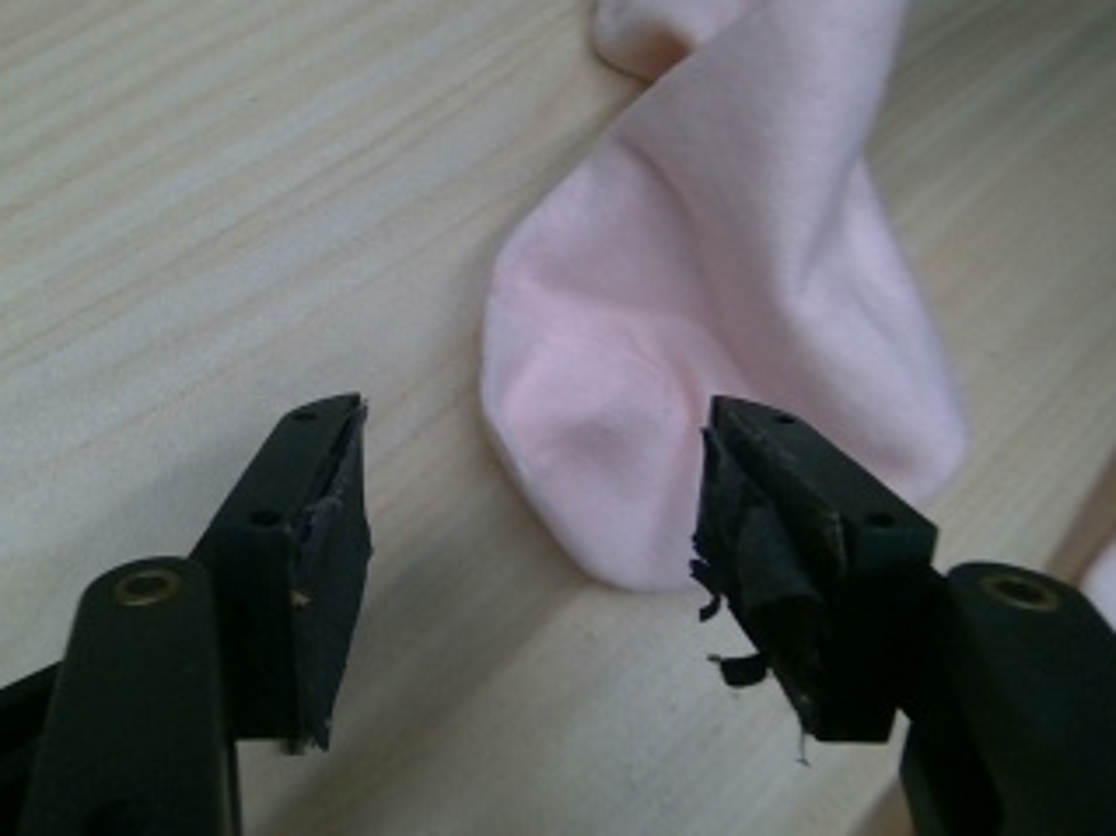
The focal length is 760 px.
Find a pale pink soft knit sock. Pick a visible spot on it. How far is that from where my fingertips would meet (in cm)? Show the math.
Where the fingertips would meet: pixel (541, 460), depth ≈ 11.2 cm
Pale pink soft knit sock: pixel (701, 274), depth ≈ 12.5 cm
Forward = object depth − fingertip depth = 12.5 − 11.2 = 1.3 cm
Right of the fingertips ≈ 2.8 cm
Down from the fingertips ≈ -3.0 cm
Total distance = √(forward² + right² + down²) = √(1.3² + 2.8² + (-3.0)²) = 4.3 cm
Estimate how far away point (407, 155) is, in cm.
14.5
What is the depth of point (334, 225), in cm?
13.8
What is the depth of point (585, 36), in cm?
16.2
